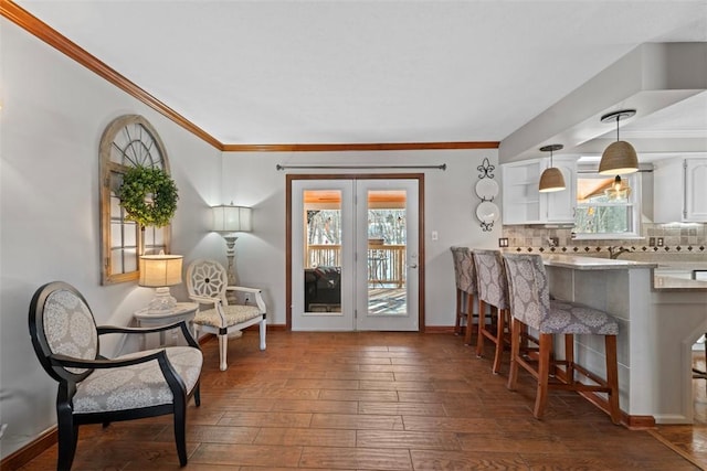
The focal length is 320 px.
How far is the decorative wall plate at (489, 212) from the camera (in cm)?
402.0
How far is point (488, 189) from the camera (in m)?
4.027
